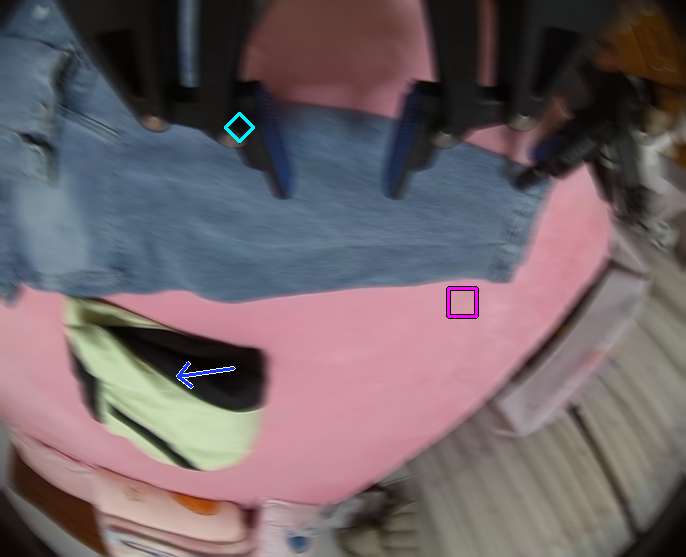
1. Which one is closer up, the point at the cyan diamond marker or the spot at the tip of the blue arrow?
point at the cyan diamond marker
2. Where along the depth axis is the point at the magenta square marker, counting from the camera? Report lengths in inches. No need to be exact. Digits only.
14
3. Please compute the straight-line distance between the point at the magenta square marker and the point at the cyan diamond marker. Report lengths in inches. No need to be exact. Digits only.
14
